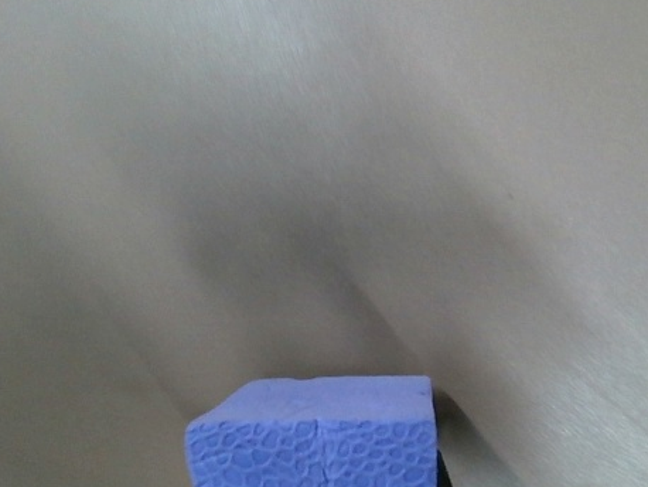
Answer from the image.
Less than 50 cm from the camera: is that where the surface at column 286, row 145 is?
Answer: Yes
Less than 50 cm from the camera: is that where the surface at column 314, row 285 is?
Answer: Yes
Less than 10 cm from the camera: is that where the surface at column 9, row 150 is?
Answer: No
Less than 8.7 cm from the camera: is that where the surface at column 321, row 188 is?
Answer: No
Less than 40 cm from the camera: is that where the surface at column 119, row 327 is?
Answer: Yes
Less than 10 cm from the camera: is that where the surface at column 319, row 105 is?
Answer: No
